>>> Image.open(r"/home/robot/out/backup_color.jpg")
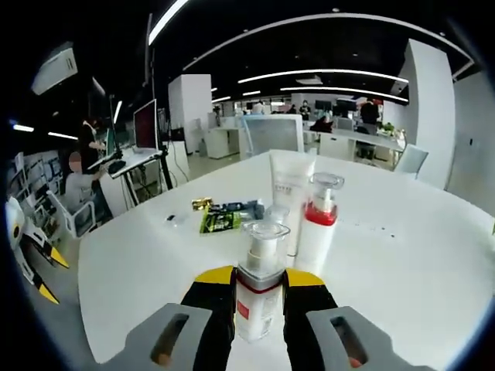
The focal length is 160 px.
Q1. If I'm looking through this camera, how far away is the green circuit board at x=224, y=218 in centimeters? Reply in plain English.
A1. The green circuit board at x=224, y=218 sits about 38.7 centimeters away.

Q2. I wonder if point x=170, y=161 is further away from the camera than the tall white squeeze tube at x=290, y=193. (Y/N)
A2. Y

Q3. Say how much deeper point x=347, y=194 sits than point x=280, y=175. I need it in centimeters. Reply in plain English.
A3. The gap is 27.0 centimeters.

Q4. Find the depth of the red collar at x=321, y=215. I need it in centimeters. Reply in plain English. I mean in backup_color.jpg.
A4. Estimated at 17.1 centimeters.

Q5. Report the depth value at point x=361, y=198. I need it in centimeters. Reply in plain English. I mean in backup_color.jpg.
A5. Depth: 43.8 centimeters.

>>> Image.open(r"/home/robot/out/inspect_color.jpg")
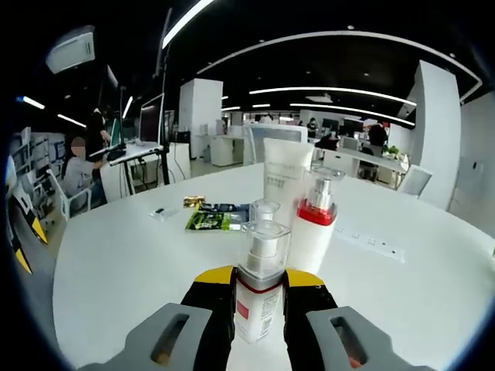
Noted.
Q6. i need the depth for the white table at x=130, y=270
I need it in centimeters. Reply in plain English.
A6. Its depth is about 18.5 centimeters.

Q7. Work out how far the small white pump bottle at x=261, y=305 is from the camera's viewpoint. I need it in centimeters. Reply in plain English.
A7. I'd estimate 9.6 centimeters.

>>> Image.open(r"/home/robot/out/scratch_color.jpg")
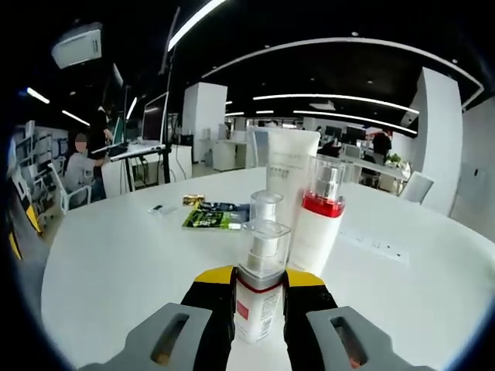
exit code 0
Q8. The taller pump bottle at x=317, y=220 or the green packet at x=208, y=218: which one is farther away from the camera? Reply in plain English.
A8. I think the green packet.

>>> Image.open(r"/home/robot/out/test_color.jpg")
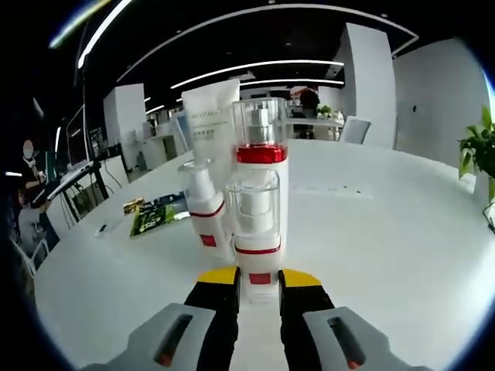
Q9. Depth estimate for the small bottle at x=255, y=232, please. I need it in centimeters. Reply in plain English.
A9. It's about 8.6 centimeters away.

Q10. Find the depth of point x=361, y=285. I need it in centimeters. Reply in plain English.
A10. Looks like 12.9 centimeters.

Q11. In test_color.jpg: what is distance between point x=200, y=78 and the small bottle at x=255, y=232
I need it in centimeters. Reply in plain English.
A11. Roughly 575.7 centimeters in a straight line.

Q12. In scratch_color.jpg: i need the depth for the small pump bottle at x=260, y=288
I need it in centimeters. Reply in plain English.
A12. Maybe 9.0 centimeters.

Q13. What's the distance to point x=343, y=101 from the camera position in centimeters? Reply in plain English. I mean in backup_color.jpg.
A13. About 360.2 centimeters from the camera.

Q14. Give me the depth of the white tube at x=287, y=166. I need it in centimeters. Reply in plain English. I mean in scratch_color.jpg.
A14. About 16.0 centimeters.

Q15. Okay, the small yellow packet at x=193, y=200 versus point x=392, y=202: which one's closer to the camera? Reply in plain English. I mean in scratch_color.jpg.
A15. The nearer one is the small yellow packet at x=193, y=200.

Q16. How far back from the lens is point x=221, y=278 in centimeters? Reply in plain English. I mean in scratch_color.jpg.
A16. It's about 8.6 centimeters away.

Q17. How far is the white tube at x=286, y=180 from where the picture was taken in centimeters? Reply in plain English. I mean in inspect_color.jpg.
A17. Estimated at 17.0 centimeters.

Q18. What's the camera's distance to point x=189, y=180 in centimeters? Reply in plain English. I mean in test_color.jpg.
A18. The camera is 12.2 centimeters from point x=189, y=180.

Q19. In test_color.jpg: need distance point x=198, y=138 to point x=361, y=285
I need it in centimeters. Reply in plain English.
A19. Straight line: 22.0 centimeters.

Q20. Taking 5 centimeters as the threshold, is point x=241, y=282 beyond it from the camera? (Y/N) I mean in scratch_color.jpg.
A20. Y

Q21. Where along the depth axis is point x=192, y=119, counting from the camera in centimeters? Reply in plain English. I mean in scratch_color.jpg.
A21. Point x=192, y=119 sits about 405.4 centimeters away.

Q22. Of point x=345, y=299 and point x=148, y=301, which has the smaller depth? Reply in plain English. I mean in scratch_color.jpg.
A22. I'd say point x=148, y=301.

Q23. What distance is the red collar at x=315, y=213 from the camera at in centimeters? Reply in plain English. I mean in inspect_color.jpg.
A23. The camera is 14.5 centimeters from the red collar at x=315, y=213.

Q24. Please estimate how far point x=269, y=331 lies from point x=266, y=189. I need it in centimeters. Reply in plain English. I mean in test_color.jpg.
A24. Close to 12.5 centimeters.

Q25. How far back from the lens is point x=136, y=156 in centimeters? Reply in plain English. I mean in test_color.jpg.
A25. It's 324.8 centimeters away.

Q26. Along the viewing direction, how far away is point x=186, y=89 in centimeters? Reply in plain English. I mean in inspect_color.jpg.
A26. I'd say 379.0 centimeters.

